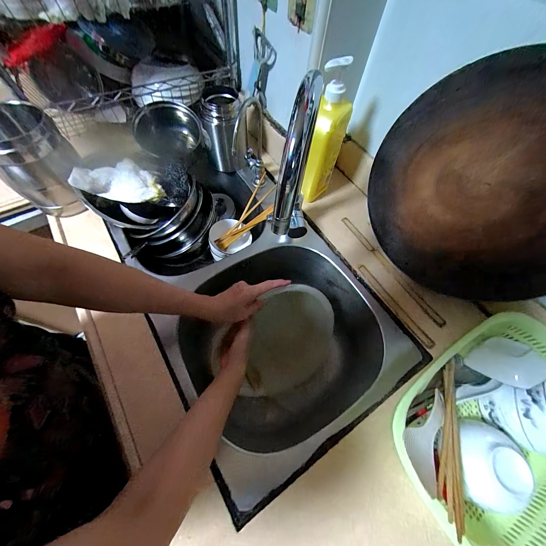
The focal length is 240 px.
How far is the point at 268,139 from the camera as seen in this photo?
64.5 cm

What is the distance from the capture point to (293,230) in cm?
50.2

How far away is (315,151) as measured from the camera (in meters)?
0.52

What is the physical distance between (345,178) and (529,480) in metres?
0.65

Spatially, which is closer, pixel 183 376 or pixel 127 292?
pixel 127 292

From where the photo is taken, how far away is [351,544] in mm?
330

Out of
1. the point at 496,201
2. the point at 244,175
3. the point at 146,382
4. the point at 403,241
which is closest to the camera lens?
the point at 496,201

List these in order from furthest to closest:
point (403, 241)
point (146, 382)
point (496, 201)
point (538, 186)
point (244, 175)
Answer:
1. point (244, 175)
2. point (403, 241)
3. point (146, 382)
4. point (496, 201)
5. point (538, 186)

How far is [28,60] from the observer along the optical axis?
22.69 inches

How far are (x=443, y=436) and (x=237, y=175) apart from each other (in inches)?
27.33

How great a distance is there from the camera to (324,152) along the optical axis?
50.5 cm

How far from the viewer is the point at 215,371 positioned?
44.1 cm

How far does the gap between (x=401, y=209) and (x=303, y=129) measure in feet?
0.97

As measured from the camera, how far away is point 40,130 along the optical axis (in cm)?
44.8

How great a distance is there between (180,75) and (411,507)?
0.96 meters

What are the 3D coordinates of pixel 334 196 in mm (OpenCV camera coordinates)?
(160, -198, 619)

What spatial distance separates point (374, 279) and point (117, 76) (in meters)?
0.84

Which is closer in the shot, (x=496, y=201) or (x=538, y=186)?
(x=538, y=186)

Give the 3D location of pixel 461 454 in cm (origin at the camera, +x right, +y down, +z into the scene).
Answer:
(28.0, 27.0, 35.5)

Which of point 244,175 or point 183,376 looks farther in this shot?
point 244,175

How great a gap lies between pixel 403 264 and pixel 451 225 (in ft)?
0.37

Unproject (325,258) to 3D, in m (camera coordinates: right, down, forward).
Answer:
(0.123, -0.035, 0.563)

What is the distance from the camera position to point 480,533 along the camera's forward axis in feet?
1.09
